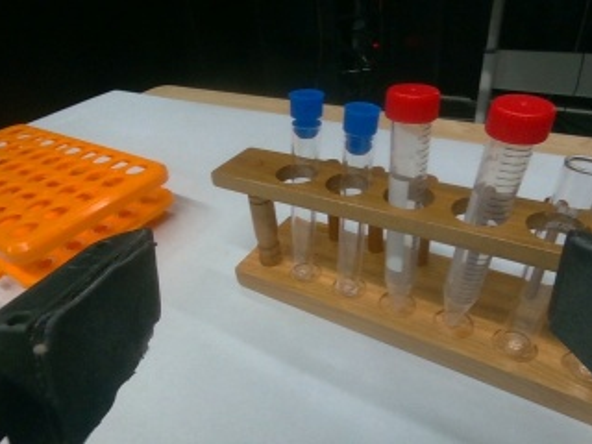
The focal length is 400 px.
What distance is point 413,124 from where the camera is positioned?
0.155 metres

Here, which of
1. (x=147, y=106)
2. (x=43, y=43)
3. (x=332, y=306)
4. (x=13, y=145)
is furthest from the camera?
(x=43, y=43)

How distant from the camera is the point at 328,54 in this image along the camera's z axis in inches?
62.39

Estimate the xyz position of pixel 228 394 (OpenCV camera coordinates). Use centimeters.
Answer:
(-3.4, 8.8, 20.4)

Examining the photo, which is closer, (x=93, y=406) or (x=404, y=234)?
(x=93, y=406)

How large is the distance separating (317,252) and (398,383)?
0.317 feet

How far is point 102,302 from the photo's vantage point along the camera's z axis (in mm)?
67

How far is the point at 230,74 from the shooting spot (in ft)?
5.638

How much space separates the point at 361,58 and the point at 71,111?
1669 millimetres

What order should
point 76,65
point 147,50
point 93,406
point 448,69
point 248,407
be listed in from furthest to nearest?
point 448,69
point 147,50
point 76,65
point 248,407
point 93,406

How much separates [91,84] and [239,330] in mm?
1338

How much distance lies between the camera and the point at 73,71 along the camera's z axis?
1.245 m

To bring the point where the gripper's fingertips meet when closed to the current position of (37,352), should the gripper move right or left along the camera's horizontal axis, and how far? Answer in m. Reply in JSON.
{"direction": "left", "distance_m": 0.047}

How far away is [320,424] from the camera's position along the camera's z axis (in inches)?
7.33

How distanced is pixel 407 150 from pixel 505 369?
0.368 ft

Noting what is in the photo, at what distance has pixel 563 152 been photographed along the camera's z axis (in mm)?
402

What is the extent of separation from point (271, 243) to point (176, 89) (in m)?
0.571

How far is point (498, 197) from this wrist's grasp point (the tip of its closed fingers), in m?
0.076

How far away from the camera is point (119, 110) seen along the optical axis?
60.3cm

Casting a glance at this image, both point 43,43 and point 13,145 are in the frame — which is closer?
point 13,145

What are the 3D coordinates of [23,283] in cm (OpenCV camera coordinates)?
(-17.6, 4.0, 26.6)

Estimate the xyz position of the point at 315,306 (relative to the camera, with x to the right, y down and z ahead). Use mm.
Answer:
(12, 49, 234)

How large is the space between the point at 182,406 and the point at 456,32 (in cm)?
218.3

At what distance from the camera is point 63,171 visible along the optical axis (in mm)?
333

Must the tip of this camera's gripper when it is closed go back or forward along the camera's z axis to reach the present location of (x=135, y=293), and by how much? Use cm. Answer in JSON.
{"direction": "back", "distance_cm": 3.6}

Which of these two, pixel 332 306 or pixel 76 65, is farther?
pixel 76 65

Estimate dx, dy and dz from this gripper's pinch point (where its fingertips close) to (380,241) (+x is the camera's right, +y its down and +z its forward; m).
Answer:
(0.041, 0.006, 0.143)
